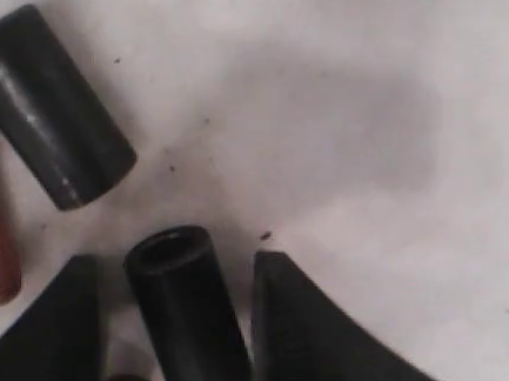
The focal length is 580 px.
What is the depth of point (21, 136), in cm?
10.4
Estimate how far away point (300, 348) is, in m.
0.083
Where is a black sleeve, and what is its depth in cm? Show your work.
Location: (189, 340)
Endpoints: (151, 340), (233, 308)
Size in the image = sqrt((233 - 151)**2 + (340 - 308)**2) = 88 px
Physical size ~ 1.8 cm
Distance = focal length * physical size / size in the image = 580 * 1.8 / 88 = 11.9 cm
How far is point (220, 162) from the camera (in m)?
0.122
